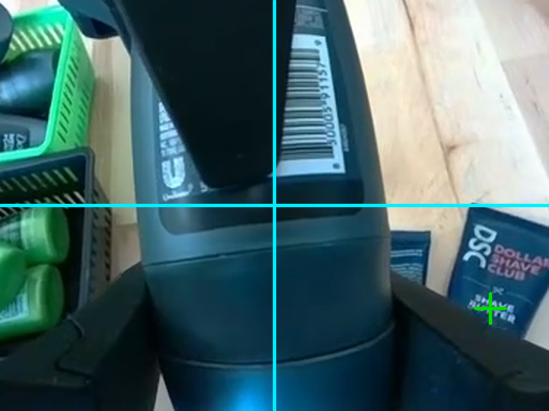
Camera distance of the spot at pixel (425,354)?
78 millimeters.
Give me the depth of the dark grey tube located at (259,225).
I'd estimate 68 millimeters.
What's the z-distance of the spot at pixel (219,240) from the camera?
About 68 millimeters from the camera.
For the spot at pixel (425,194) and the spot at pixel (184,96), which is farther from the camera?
The spot at pixel (425,194) lies farther out.
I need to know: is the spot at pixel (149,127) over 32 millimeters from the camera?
yes
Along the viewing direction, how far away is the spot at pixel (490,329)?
It's about 77 millimeters away.
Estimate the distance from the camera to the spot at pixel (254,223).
I'd say 68 millimeters.
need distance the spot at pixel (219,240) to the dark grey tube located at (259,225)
Straight line: 6 millimeters.
